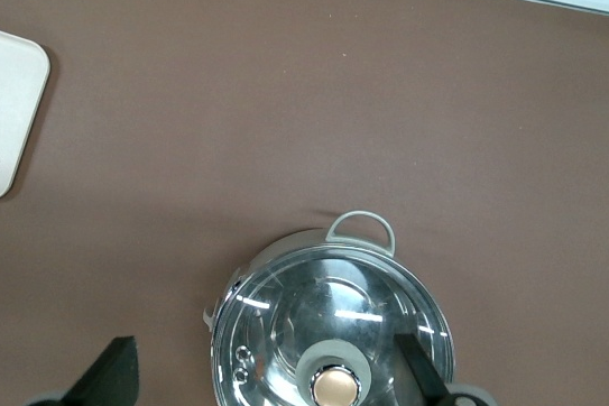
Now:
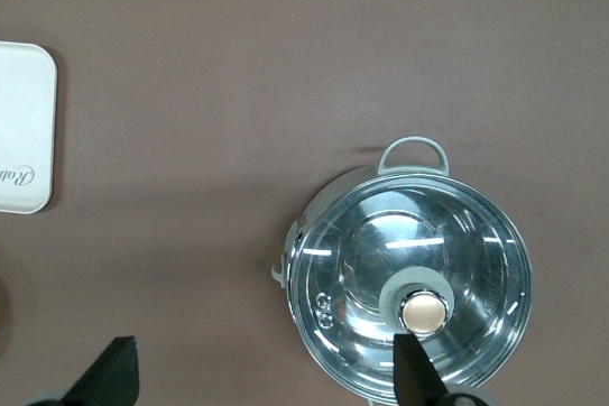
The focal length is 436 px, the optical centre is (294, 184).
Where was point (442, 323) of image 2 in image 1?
[351, 405]
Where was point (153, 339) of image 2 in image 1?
[72, 355]
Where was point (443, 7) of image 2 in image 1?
[426, 96]
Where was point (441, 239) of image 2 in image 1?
[380, 317]
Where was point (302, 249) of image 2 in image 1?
[235, 296]
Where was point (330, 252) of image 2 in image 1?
[267, 306]
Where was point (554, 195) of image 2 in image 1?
[499, 298]
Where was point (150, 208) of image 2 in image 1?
[104, 222]
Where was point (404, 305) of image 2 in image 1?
[318, 377]
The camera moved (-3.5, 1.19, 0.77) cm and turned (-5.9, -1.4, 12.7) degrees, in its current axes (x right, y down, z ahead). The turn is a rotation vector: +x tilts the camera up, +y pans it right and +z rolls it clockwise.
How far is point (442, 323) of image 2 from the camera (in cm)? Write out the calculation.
Match in image 1: (351, 405)
Lens distortion: small
Without the rotation = (351, 405) rotated by (5.9, 1.4, -12.7) degrees = (400, 334)
Disparity in x = 400 − 442 = -42 px
Pixels from centre = 400 − 294 = 106 px
Depth = (focal length × move right − pixels from centre × move ahead) ÷ disparity = (436 × (-3.5) − 106 × 0.77) ÷ (-42) = (-1526 − 81.62) ÷ (-42) = -1607.62 ÷ (-42) = 38.3 cm
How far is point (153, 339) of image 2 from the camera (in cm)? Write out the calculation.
Match in image 1: (72, 355)
Lens distortion: small
Without the rotation = (72, 355) rotated by (5.9, 1.4, -12.7) degrees = (129, 344)
Disparity in x = 129 − 153 = -24 px
Pixels from centre = 129 − 294 = -165 px
Depth = (focal length × move right − pixels from centre × move ahead) ÷ disparity = (436 × (-3.5) − (-165) × 0.77) ÷ (-24) = (-1526 − (-127.05)) ÷ (-24) = -1398.95 ÷ (-24) = 58.3 cm
